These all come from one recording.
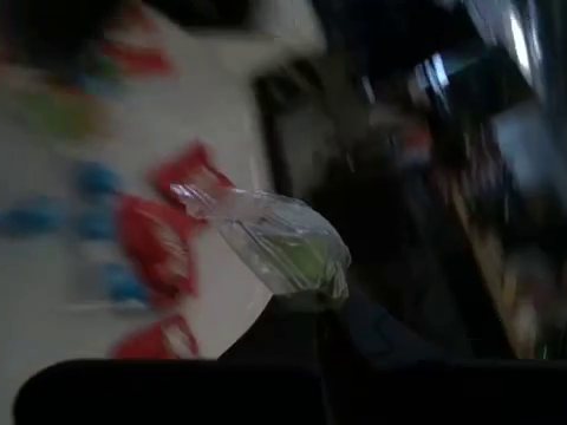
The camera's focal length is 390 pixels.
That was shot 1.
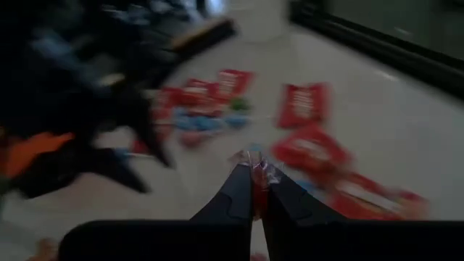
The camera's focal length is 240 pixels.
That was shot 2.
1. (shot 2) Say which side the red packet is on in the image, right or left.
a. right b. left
a.
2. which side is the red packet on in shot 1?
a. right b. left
b.
